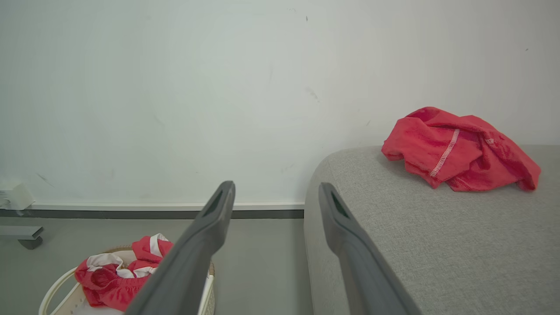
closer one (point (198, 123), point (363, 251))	Point (363, 251).
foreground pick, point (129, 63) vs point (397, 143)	Point (397, 143).
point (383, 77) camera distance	53.2 centimetres.
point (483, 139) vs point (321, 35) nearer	Point (483, 139).
